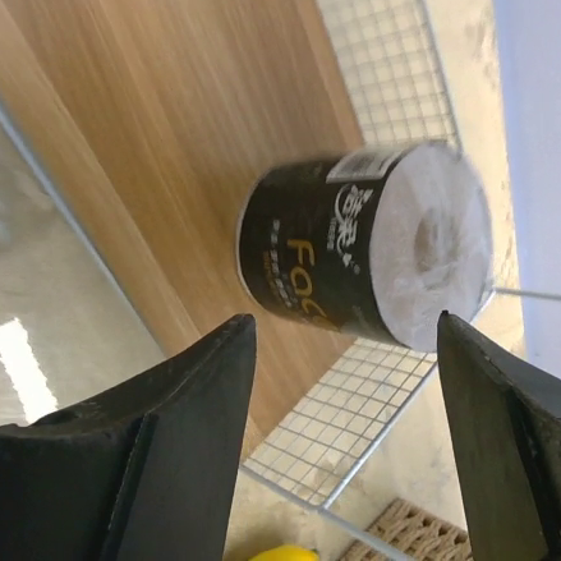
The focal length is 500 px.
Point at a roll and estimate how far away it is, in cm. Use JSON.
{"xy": [363, 242], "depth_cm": 21.1}
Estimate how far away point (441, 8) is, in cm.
42.6
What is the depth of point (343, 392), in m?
0.356
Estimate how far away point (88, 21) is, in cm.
21.6
